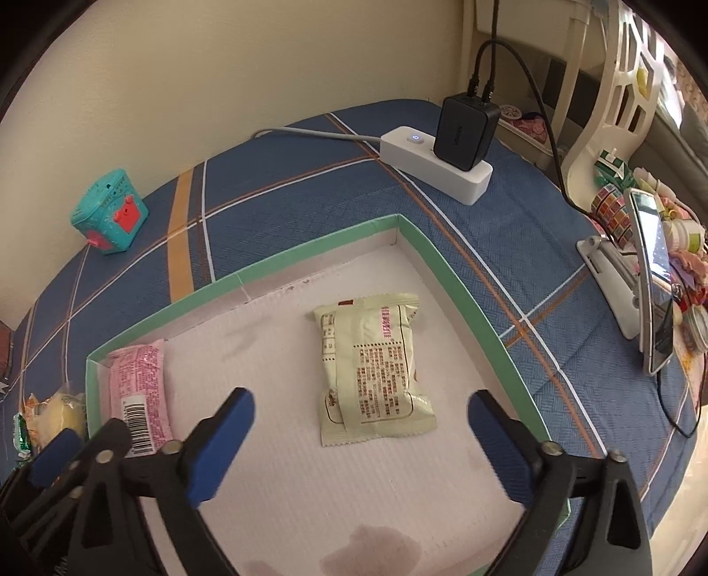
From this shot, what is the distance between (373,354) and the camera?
14.6 cm

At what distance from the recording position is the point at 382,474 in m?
0.13

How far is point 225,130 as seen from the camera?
286mm

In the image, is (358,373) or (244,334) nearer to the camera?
(358,373)

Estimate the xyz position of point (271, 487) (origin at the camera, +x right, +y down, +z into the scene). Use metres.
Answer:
(-0.052, 0.103, 0.130)

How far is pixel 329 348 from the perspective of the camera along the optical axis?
0.15 m

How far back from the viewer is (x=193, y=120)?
0.813 feet

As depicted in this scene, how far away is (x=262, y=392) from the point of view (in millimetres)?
158

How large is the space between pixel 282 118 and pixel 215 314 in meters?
0.31

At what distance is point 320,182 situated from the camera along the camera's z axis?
0.799 ft

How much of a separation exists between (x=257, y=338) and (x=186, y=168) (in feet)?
1.03

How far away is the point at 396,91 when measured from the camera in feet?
1.13

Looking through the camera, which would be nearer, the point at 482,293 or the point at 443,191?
the point at 482,293

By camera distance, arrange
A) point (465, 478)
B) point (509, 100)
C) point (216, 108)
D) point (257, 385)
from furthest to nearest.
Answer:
point (509, 100) > point (216, 108) > point (257, 385) > point (465, 478)

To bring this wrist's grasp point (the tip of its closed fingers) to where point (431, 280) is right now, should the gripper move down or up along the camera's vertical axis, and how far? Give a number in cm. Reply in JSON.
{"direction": "up", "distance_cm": 5.8}

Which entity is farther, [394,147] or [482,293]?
[394,147]

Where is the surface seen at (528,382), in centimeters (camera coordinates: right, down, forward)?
(11.3, 4.7, 15.1)

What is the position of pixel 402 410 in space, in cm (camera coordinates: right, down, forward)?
(2.3, 5.2, 13.7)

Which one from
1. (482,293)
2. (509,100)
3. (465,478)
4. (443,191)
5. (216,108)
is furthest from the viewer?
(509,100)

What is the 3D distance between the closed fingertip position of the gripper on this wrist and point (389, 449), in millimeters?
45

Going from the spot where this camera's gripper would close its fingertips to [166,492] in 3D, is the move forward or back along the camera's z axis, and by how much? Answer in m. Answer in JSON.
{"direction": "back", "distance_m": 0.085}

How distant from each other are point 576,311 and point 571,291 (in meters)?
0.02

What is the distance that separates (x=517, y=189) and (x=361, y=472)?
0.981 ft

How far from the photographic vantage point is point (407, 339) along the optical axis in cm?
14.9

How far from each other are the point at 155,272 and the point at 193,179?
157 millimetres

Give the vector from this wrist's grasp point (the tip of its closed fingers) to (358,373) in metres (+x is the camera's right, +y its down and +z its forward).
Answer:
(-0.001, -0.004, 0.013)

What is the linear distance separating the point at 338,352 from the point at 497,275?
0.13 meters
